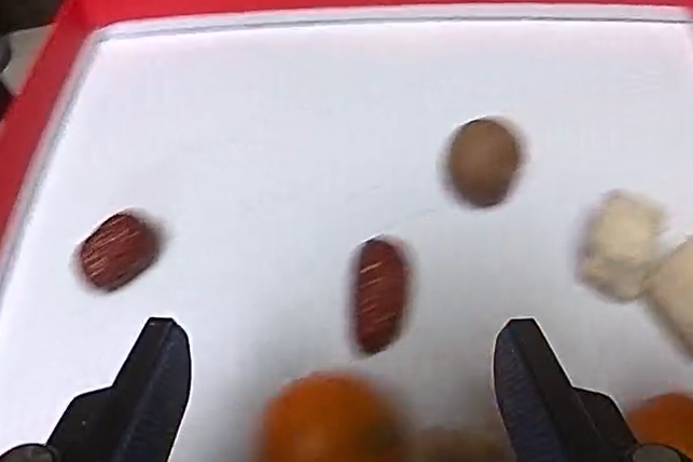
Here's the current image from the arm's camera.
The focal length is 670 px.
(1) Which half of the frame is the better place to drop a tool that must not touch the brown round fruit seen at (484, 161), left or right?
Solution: Left
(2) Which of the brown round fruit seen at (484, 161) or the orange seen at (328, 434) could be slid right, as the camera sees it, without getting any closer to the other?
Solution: The brown round fruit
